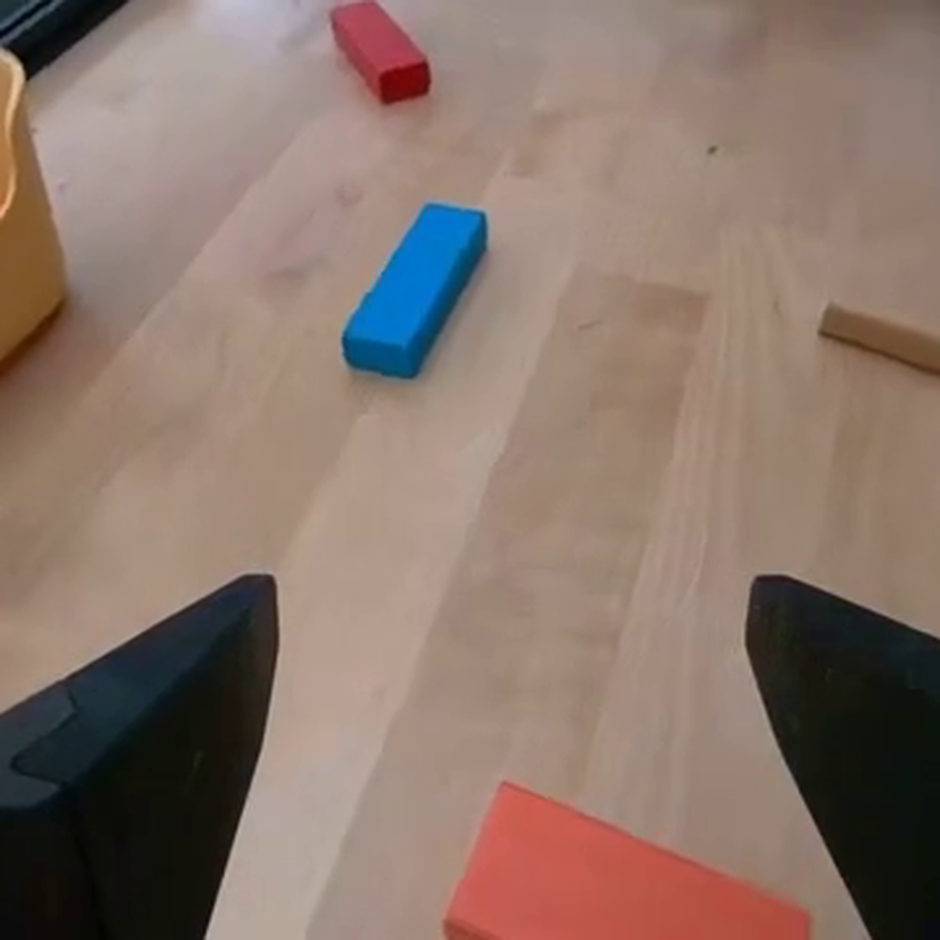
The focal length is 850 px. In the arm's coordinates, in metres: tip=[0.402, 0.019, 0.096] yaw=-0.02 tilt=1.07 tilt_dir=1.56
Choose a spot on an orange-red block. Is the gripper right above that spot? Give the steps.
Orange-red block: pixel (625, 883)
Going straight down, the gripper lands at: (489, 822)
Error right in the image ≈ 0.024 m
Error up in the image ≈ -0.011 m
Image right, in the arm's axes = (cos(yaw), sin(yaw)) = (cos(-0.02), sin(-0.02)) = (1.000, -0.020)
Image up, in the arm's axes = (-sin(yaw), cos(yaw)) = (0.020, 1.000)
Move = error right × image right + error up × image up = 0.024 × (1.000, -0.020) + (-0.011) × (0.020, 1.000) = (0.024, -0.011) m
Target = tip + move = (0.402, 0.019) + (0.024, -0.011) = (0.426, 0.008) m
Length of the move = √(0.024² + (-0.011)²) = 0.026 m
Lined up (within 0.02 m)? 0.026 ≥ 0.02, so no
